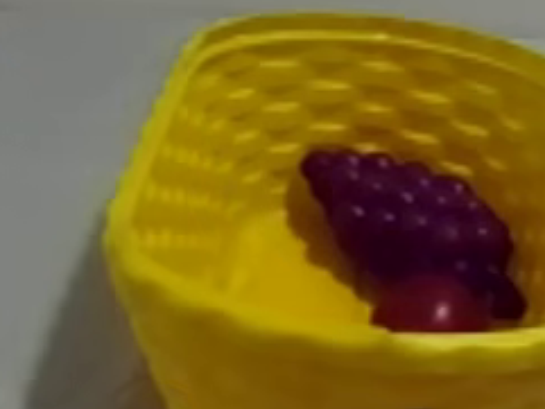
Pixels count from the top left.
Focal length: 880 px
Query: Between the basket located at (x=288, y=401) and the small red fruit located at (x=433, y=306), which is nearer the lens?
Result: The basket
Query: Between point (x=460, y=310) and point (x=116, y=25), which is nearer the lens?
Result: Point (x=460, y=310)
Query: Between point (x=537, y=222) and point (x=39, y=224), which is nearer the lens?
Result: Point (x=537, y=222)
